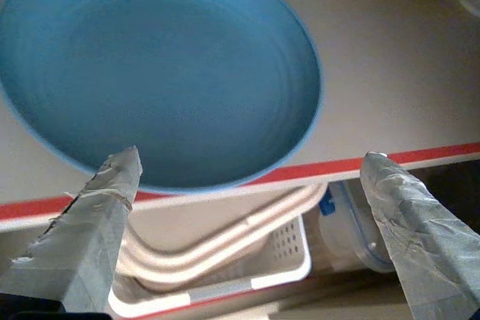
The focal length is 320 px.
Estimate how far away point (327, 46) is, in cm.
26.7
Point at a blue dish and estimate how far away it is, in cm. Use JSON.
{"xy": [180, 78], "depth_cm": 21.8}
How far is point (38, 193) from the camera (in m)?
0.167
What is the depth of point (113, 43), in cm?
21.5
